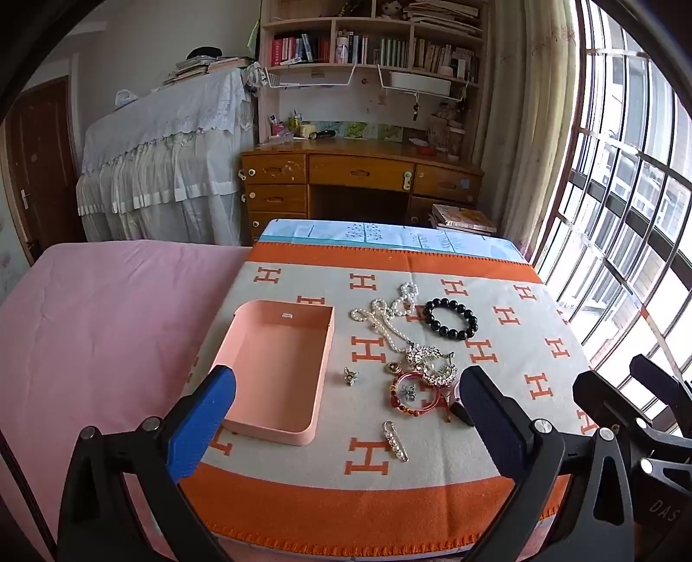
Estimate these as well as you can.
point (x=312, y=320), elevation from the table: 2.2 cm
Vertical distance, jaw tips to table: 18.1 cm
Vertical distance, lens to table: 29.3 cm
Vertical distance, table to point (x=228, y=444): 0.0 cm
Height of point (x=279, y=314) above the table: 2.7 cm
